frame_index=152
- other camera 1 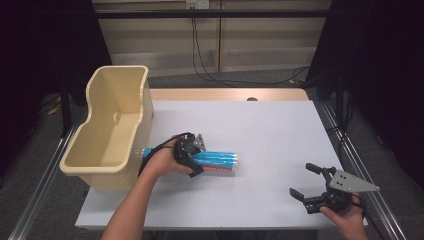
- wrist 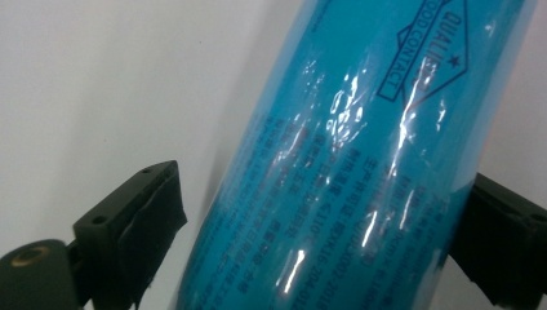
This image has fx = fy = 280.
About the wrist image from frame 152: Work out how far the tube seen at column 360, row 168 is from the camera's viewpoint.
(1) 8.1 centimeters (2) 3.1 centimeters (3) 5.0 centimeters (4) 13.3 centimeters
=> (3)
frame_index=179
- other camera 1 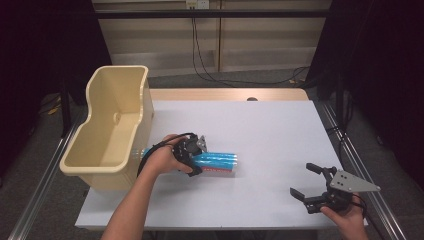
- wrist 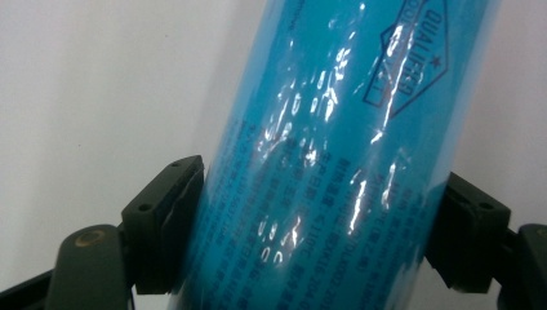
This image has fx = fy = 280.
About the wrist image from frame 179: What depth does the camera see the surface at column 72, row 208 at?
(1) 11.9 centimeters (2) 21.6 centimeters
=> (1)
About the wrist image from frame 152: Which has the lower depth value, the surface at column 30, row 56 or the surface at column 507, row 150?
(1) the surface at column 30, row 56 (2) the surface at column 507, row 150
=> (2)
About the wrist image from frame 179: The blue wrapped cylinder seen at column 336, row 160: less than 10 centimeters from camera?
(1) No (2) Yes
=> (2)
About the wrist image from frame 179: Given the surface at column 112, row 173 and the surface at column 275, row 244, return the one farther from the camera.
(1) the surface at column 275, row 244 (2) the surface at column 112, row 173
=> (2)
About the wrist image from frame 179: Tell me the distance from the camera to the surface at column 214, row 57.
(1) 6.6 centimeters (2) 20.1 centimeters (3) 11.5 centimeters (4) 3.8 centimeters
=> (3)
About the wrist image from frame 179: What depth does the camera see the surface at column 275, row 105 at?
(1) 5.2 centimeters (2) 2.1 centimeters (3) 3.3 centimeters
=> (1)
